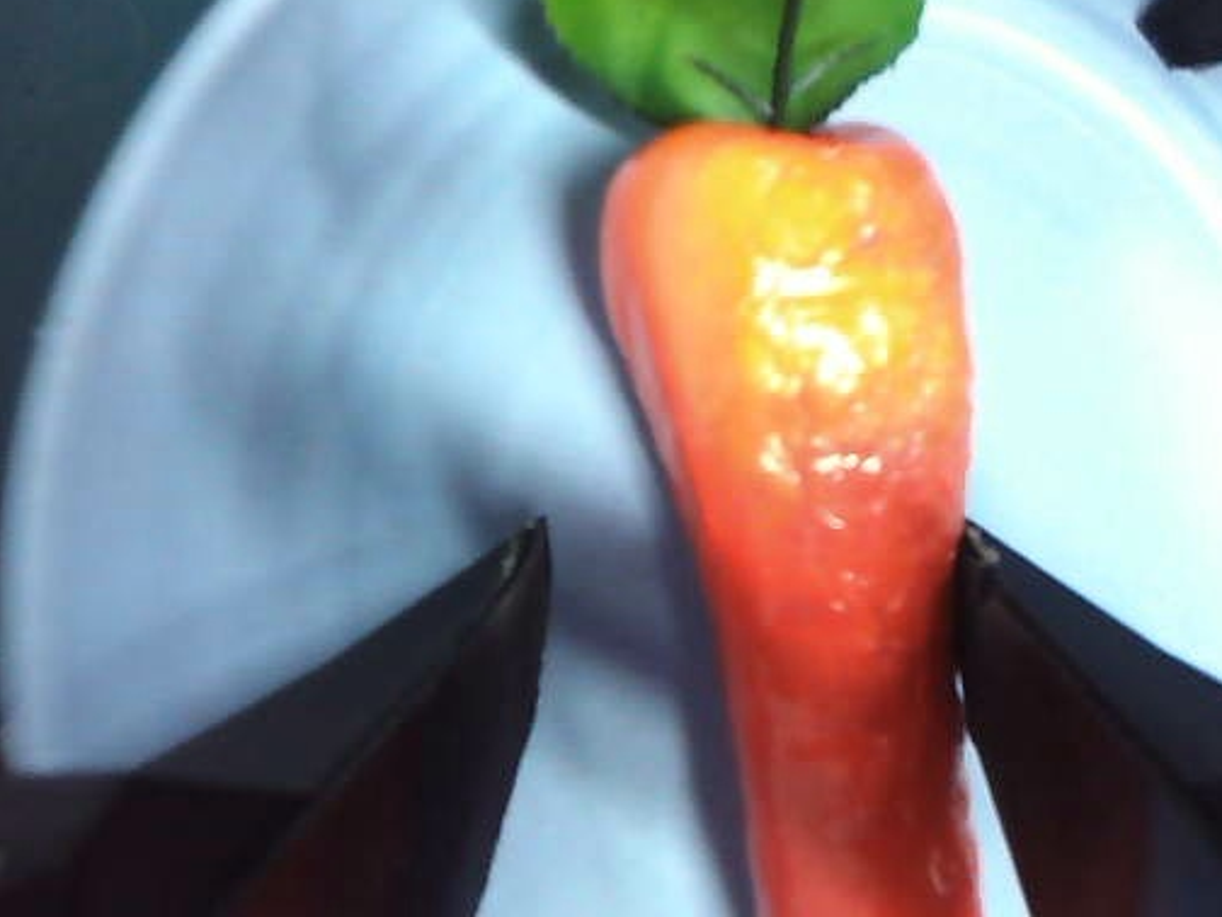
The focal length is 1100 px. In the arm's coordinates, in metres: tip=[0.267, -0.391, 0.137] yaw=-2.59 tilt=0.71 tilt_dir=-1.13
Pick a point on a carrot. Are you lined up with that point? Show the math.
Carrot: pixel (803, 411)
Spot straight below the gripper: (749, 558)
Error right in the image ≈ 0.004 m
Error up in the image ≈ 0.013 m
Image right, in the arm's axes = (cos(yaw), sin(yaw)) = (cos(-2.59), sin(-2.59)) = (-0.852, -0.524)
Image up, in the arm's axes = (-sin(yaw), cos(yaw)) = (0.524, -0.852)
Move = error right * image right + error up * image up = 0.004 * (-0.852, -0.524) + 0.013 * (0.524, -0.852) = (0.003, -0.013) m
Target = tip + move = (0.267, -0.391) + (0.003, -0.013) = (0.270, -0.404) m
Distance to move = sqrt(0.003^2 + (-0.013)^2) = 0.013 m
Lined up (within 0.02 m)? 0.013 < 0.02, so yes
